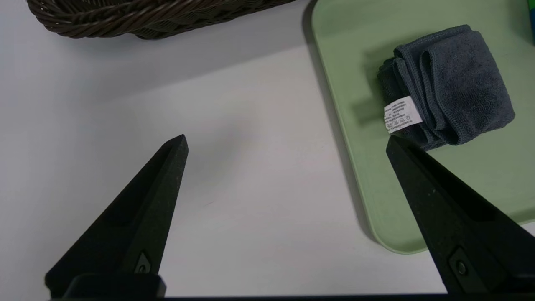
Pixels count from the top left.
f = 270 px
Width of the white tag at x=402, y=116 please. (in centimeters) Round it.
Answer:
3cm
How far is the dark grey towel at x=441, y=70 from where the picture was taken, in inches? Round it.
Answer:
9in
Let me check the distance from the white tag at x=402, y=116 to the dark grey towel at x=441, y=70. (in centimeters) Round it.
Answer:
5cm
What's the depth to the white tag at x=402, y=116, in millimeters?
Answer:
234mm
